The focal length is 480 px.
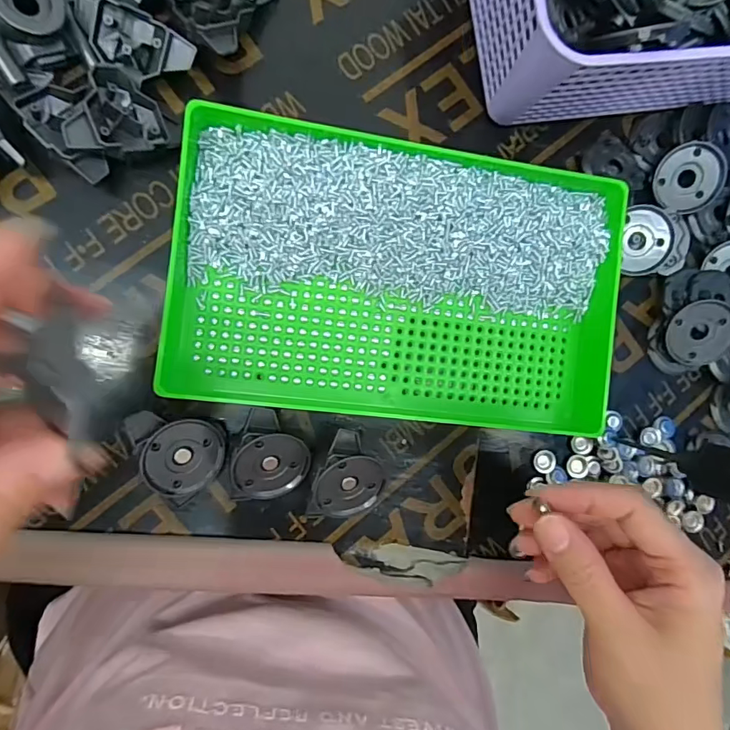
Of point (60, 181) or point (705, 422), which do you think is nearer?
point (60, 181)

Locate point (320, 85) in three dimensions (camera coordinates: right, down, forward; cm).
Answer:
(-2.7, -16.7, 28.5)

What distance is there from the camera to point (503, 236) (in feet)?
0.880

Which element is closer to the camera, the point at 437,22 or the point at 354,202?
the point at 354,202

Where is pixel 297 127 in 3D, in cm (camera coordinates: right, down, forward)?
(-3.5, -12.5, 25.2)

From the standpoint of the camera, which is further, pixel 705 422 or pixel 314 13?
pixel 705 422

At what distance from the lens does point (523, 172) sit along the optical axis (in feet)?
0.905

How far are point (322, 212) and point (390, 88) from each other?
0.104m

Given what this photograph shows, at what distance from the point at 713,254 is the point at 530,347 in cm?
14.9

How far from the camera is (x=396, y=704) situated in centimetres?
24.6

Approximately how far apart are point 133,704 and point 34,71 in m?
0.314

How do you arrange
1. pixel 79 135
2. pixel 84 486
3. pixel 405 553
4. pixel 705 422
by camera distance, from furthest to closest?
pixel 705 422 > pixel 405 553 > pixel 84 486 > pixel 79 135

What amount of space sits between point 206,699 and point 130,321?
0.642ft

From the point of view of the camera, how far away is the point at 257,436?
0.250 m

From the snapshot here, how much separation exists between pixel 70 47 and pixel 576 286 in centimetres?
31.1

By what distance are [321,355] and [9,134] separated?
0.658 feet

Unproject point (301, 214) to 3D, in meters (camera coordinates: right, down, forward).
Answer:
(-0.033, -0.079, 0.251)

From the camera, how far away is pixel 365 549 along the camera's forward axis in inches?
11.44

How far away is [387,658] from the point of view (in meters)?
0.280

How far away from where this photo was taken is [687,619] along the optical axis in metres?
0.211

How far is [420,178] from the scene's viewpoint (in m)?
0.257

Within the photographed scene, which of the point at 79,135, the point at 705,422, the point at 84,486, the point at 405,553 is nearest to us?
the point at 79,135

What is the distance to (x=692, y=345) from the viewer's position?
1.017ft
